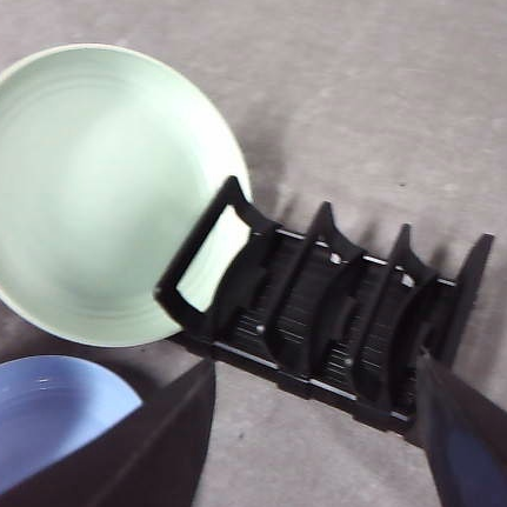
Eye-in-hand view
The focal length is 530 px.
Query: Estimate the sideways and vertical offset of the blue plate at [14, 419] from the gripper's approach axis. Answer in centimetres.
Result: 20.9 to the left; 17.4 down
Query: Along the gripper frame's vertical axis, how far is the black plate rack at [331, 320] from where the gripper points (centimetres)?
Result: 11.1 down
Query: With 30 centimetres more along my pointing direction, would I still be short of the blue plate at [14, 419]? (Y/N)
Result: N.
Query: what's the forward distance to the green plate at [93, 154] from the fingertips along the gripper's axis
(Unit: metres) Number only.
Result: 0.258
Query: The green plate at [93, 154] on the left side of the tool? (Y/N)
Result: Y.
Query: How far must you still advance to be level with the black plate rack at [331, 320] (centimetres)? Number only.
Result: 22.5
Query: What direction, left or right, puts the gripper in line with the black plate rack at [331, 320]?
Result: right
